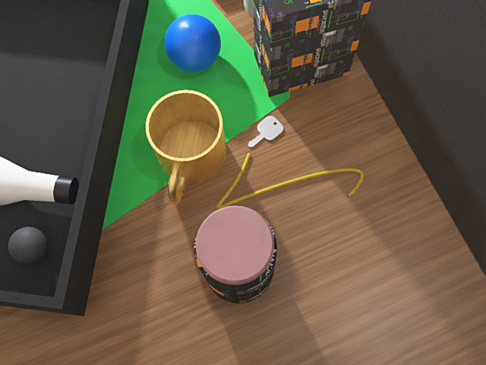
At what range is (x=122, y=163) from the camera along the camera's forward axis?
68.0 centimetres

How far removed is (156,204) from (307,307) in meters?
0.206

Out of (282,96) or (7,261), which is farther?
(282,96)

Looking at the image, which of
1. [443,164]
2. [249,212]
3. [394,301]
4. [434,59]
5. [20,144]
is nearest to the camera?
[249,212]

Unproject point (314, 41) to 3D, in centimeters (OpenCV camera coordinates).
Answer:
(7.5, -14.8, 60.9)

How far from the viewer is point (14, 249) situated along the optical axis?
611 millimetres

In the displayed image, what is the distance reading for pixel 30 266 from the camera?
0.642 m

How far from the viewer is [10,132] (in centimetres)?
69.3

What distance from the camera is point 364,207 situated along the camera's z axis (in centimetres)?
65.7

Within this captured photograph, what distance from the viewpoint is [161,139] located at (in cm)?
67.9

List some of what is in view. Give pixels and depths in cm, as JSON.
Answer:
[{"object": "key", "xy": [267, 130], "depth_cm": 68.6}, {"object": "jar", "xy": [236, 253], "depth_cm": 50.6}]

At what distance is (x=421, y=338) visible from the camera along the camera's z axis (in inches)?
24.07

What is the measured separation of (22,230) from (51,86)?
0.633 ft

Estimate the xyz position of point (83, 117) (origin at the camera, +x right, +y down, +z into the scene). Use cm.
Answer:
(-19.2, -7.8, 69.6)

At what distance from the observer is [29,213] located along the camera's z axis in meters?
0.661

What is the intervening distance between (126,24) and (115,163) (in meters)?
0.160

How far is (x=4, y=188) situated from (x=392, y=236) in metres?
0.426

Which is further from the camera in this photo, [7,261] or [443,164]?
[443,164]
